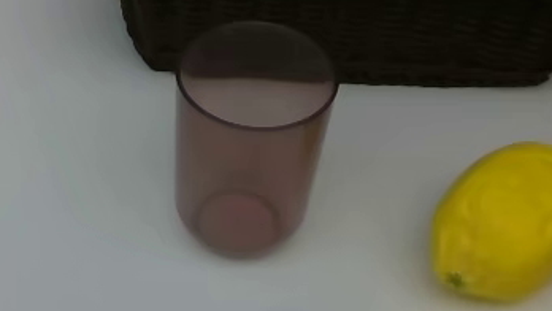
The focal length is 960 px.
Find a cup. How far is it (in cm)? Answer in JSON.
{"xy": [256, 140], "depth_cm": 38.2}
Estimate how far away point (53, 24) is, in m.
0.564
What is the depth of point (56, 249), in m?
0.458
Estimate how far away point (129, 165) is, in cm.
49.4
